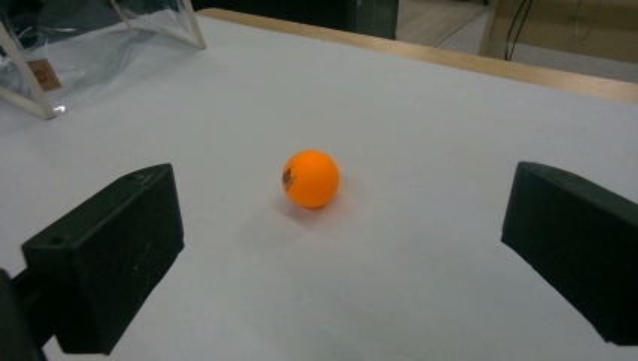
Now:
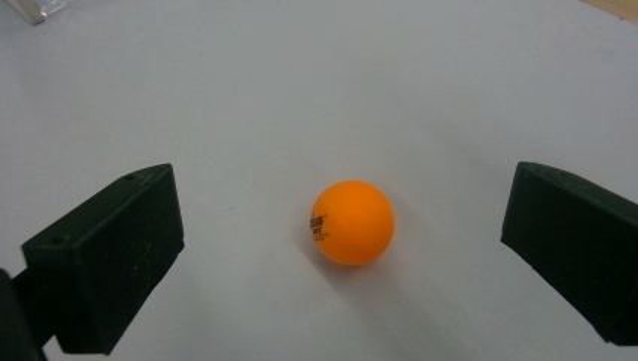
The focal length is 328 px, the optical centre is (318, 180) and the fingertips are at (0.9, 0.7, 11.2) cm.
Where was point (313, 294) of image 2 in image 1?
[289, 235]
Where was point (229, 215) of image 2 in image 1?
[221, 203]
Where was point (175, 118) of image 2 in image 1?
[170, 154]
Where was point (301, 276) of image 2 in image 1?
[280, 227]
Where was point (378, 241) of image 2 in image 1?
[329, 182]
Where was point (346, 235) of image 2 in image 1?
[307, 175]
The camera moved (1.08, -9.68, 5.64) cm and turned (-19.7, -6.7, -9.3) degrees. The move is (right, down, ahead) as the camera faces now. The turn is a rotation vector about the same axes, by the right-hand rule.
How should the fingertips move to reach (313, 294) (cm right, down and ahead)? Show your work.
In image 1: (289, 235)
Lens distortion: small
With the camera's turn undone = (289, 235) rotated by (19.7, 6.7, 9.3) degrees = (328, 119)
Disparity in y = 119 − 294 = -175 px
Pixels from centre = 119 − 180 = -61 px
Depth = (focal length × move down − pixels from centre × move ahead) ÷ disparity = (328 × (-9.68) − (-61) × 5.64) ÷ (-175) = (-3175.04 − (-344.04)) ÷ (-175) = -2831 ÷ (-175) = 16.2 cm
Right of the camera = (x − centre x) × depth ÷ focal length = (313 − 318) × 16.2 ÷ 328 = -0.2 cm
Down from the camera = (y − centre y) × depth ÷ focal length = (294 − 180) × 16.2 ÷ 328 = 5.6 cm
Offset = (right, down, depth) − fingertips = (-0.2, 5.6, 16.2) − (0.9, 0.7, 11.2) = (-1.1, 4.9, 5.0) cm
If I closed now, would that point be between the fingertips? no
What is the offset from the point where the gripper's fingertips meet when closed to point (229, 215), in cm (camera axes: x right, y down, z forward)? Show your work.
In image 1: (221, 203)
Lens distortion: small
With the camera's turn undone = (221, 203) rotated by (19.7, 6.7, 9.3) degrees = (265, 76)
Disparity in y = 76 − 215 = -139 px
Pixels from centre = 76 − 180 = -104 px
Depth = (focal length × move down − pixels from centre × move ahead) ÷ disparity = (328 × (-9.68) − (-104) × 5.64) ÷ (-139) = (-3175.04 − (-586.56)) ÷ (-139) = -2588.48 ÷ (-139) = 18.6 cm
Right of the camera = (x − centre x) × depth ÷ focal length = (229 − 318) × 18.6 ÷ 328 = -5.0 cm
Down from the camera = (y − centre y) × depth ÷ focal length = (215 − 180) × 18.6 ÷ 328 = 2.0 cm
Offset = (right, down, depth) − fingertips = (-5.0, 2.0, 18.6) − (0.9, 0.7, 11.2) = (-5.9, 1.3, 7.4) cm
If I closed now, would that point be between the fingertips? no
